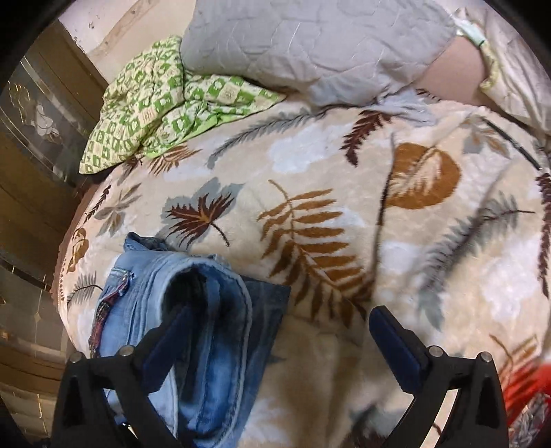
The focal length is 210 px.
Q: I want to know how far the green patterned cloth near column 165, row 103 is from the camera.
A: 34.5 cm
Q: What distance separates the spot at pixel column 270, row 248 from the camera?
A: 22.2 cm
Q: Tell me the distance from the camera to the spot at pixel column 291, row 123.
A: 30.4 cm
